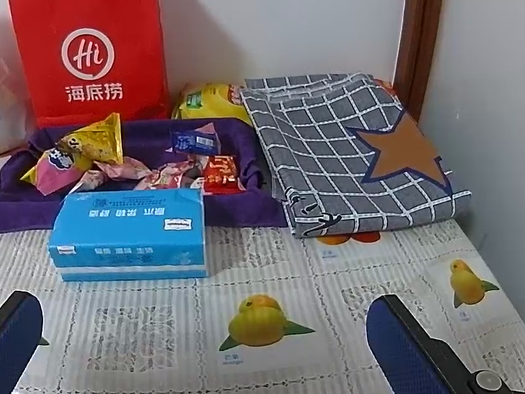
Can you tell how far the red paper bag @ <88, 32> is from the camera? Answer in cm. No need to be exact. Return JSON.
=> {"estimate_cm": 52}
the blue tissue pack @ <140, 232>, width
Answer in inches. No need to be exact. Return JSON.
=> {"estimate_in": 4}
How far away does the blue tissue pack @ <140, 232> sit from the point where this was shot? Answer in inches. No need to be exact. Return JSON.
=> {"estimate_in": 14}
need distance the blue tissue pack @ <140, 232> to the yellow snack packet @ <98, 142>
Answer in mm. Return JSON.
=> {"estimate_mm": 181}
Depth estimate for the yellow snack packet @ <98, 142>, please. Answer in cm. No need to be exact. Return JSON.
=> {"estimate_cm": 49}
